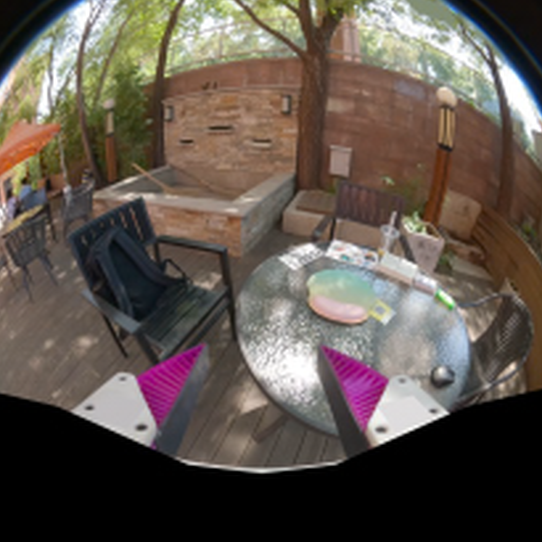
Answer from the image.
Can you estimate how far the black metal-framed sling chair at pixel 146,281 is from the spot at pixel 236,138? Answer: Measured in 3D, the distance from the spot at pixel 236,138 to the black metal-framed sling chair at pixel 146,281 is 313 centimeters.
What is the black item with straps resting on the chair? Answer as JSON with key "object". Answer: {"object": "backpack"}
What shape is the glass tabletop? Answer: Round
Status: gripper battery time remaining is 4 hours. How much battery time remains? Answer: The gripper has 4 hours of battery time remaining.
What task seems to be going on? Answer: A gripper with two magenta fingers seems to be approaching a patio table to handle items on it.
